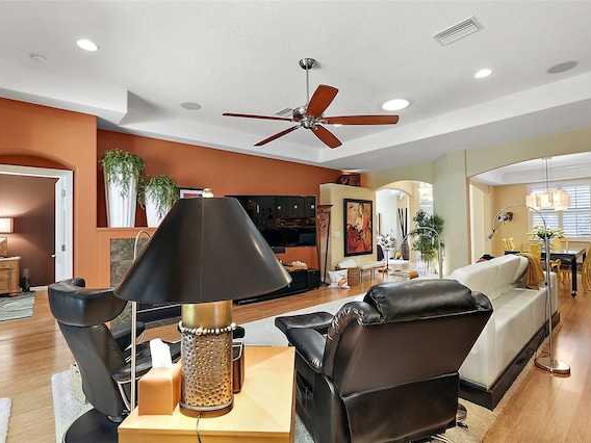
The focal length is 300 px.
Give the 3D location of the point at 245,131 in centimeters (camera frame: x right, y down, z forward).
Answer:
(-89, -157, 519)

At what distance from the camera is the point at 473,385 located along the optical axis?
2.30 metres

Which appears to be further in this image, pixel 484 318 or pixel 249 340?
pixel 249 340

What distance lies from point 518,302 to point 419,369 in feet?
7.02

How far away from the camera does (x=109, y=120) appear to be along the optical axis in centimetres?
377

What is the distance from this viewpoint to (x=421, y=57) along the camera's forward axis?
2.95 metres

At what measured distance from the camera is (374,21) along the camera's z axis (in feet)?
7.85

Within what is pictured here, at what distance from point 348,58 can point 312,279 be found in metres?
4.28

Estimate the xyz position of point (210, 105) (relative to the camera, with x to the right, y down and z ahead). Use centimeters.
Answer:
(-115, -157, 402)

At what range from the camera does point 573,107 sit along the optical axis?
3563 millimetres

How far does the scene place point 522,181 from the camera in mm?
8736

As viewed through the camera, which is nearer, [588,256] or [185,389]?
[185,389]

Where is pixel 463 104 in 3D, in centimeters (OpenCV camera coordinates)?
(228, -159, 413)

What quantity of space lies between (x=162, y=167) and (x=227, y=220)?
4376 mm

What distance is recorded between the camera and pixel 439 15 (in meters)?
2.34

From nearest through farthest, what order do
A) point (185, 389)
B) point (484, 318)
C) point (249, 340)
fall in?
point (185, 389) → point (484, 318) → point (249, 340)

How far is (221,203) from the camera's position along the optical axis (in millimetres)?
967

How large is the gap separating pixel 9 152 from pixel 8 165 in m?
0.38

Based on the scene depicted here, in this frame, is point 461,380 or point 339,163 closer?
point 461,380

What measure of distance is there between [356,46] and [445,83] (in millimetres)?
1424

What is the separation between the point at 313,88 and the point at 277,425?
344 cm

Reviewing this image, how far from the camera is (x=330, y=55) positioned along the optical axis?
2.85 meters

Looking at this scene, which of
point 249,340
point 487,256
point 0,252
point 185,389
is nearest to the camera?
point 185,389
